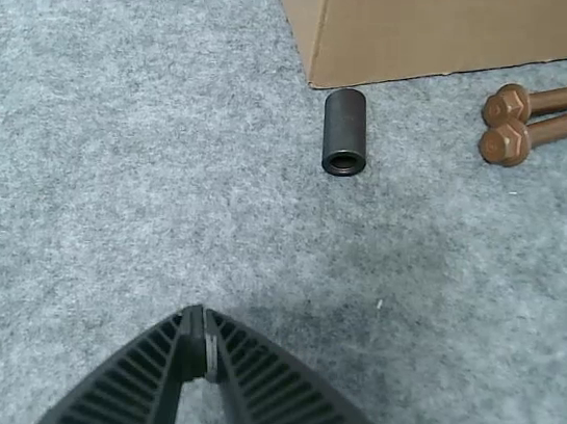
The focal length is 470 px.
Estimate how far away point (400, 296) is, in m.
0.180
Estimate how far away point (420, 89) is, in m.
0.226
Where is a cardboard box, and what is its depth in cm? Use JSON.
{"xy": [357, 36], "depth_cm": 20.1}
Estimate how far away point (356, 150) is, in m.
0.192
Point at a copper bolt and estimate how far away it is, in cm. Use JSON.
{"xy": [512, 101], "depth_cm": 20.2}
